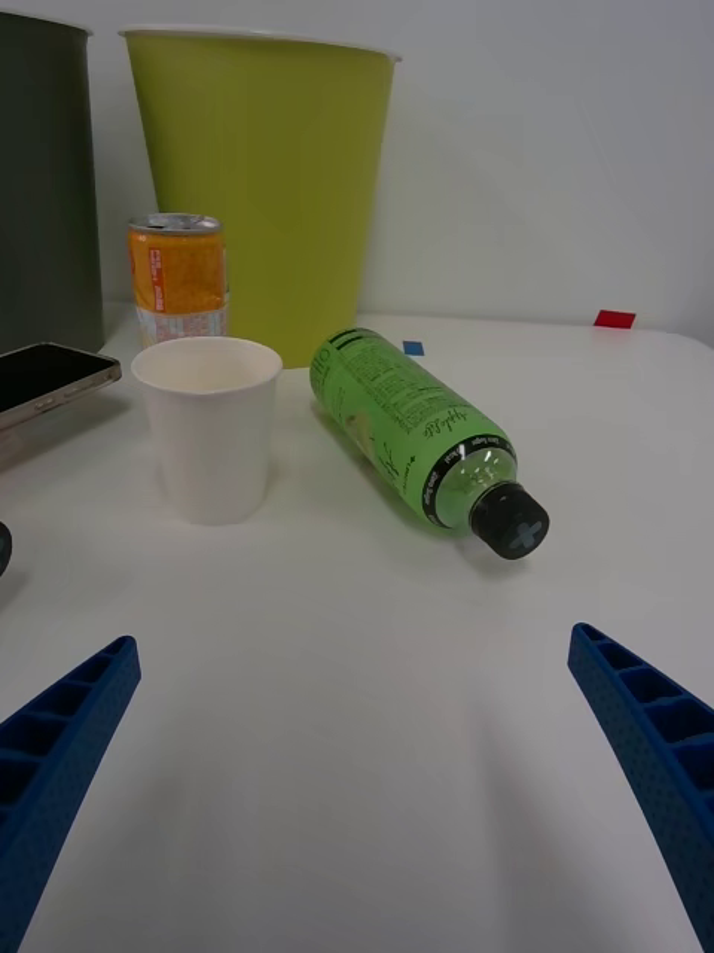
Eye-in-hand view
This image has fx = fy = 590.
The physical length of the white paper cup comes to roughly 97mm.
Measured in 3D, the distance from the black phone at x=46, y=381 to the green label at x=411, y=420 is 223mm.
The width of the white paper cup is 63mm.
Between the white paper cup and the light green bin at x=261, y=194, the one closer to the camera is the white paper cup.
